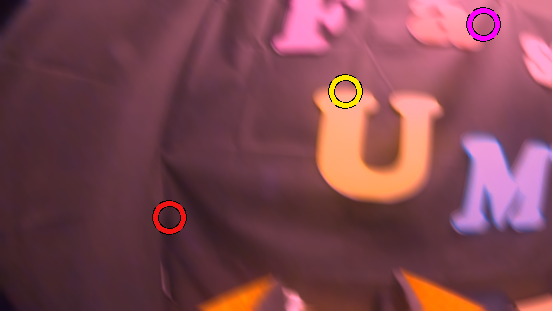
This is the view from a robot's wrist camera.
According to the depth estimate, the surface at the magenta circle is 55 centimetres from the camera.
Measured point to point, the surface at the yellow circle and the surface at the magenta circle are 62 centimetres apart.
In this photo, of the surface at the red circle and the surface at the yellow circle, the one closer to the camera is the surface at the yellow circle.
